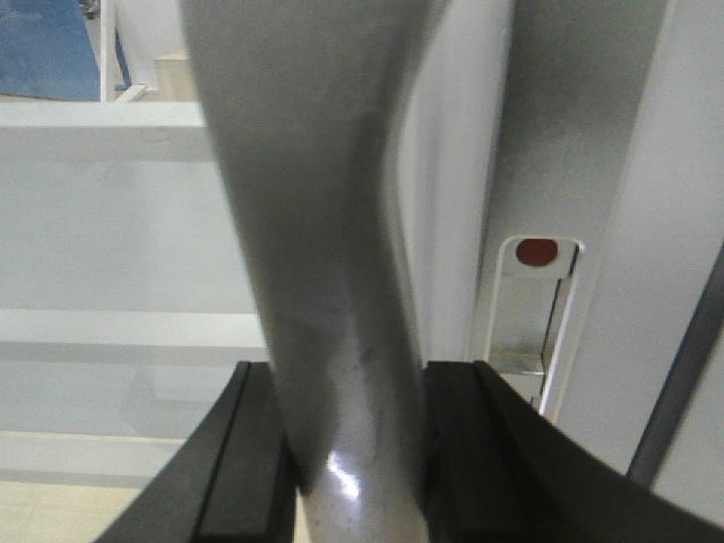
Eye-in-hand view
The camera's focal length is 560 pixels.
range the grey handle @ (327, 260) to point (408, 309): 16 millimeters.
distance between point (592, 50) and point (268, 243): 110 millimeters.
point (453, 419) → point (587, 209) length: 98 millimeters.
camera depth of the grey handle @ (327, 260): 64 millimeters.
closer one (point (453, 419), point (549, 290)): Point (453, 419).
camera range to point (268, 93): 54 millimeters.
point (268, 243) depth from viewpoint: 63 millimeters.
